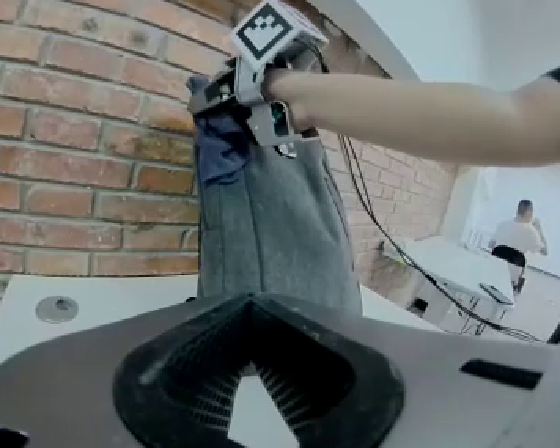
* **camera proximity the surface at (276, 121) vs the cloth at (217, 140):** surface at (276, 121)
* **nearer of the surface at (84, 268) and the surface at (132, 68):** surface at (132, 68)
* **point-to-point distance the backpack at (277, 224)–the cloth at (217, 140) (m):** 0.138
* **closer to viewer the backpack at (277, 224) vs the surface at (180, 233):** backpack at (277, 224)
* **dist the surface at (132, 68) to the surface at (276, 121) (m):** 0.269
